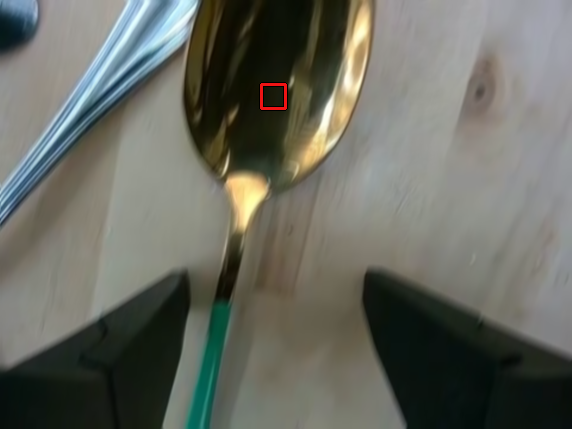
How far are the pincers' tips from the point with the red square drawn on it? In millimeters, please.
Distance is 51 mm.
